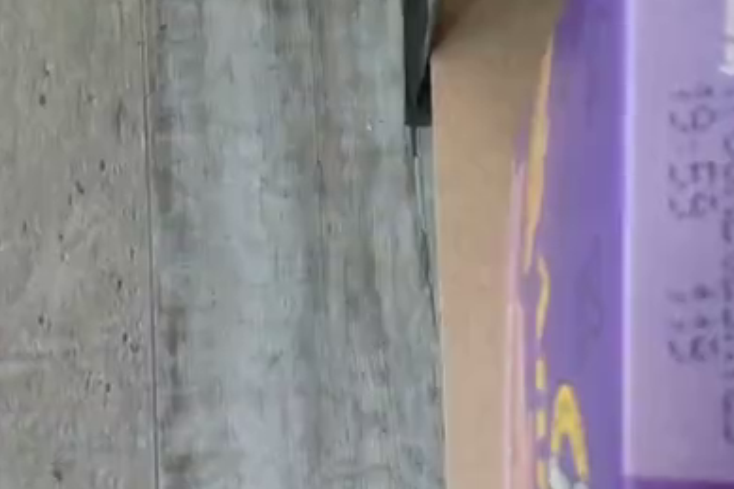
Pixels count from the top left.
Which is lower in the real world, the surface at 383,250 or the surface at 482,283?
The surface at 383,250
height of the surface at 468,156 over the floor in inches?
2.9 inches
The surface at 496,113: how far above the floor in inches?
3.0 inches
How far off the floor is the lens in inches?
14.6 inches
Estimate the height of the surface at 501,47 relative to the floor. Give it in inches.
3.0 inches
